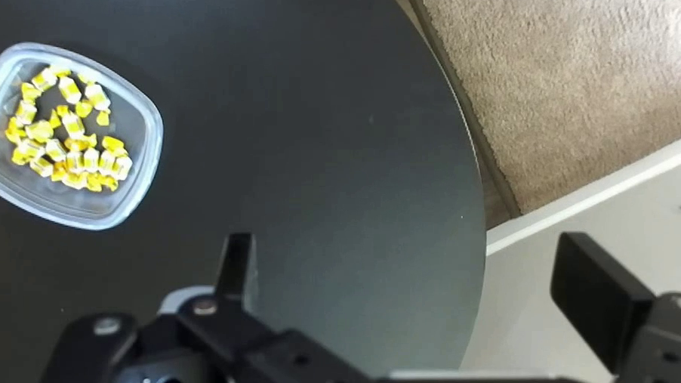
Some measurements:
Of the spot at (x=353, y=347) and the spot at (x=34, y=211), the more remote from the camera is the spot at (x=353, y=347).
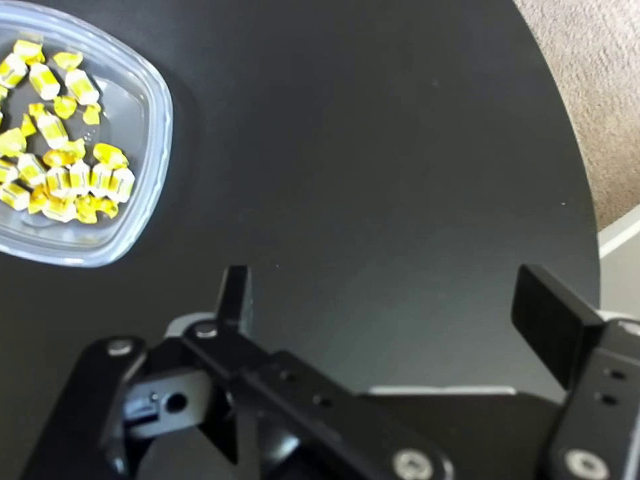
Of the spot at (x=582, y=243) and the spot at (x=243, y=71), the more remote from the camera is the spot at (x=582, y=243).
